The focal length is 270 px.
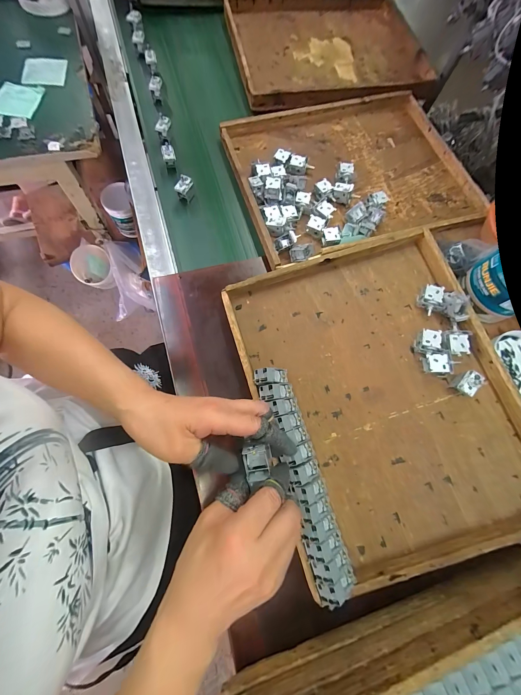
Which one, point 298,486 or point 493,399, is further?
point 493,399

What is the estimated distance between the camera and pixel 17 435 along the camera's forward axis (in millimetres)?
190

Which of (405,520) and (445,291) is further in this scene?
(445,291)

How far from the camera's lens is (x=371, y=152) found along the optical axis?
0.61m

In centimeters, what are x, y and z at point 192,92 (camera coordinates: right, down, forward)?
(-20.6, -76.8, 81.5)

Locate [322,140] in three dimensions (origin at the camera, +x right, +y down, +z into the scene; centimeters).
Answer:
(14.2, -47.2, 61.8)

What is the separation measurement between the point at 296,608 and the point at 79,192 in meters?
0.94

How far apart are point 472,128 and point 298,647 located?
4.462ft

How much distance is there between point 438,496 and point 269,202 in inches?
23.58

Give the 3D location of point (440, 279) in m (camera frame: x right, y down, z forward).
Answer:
(0.316, -0.120, 0.477)

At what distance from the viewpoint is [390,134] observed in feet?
2.02

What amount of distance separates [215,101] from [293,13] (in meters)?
0.28

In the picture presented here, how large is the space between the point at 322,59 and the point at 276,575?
1020 millimetres

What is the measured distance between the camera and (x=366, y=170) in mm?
598

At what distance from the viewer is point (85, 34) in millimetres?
816

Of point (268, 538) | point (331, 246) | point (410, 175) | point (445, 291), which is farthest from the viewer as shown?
point (410, 175)

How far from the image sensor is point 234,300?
0.50 m

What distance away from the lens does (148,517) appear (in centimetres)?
32.8

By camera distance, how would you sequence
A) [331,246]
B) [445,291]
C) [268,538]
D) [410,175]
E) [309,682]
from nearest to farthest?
1. [268,538]
2. [309,682]
3. [445,291]
4. [331,246]
5. [410,175]

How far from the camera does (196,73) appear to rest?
2.508 feet

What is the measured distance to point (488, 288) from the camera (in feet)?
1.46

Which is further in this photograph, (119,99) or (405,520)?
(119,99)

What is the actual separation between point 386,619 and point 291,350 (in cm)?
40.0
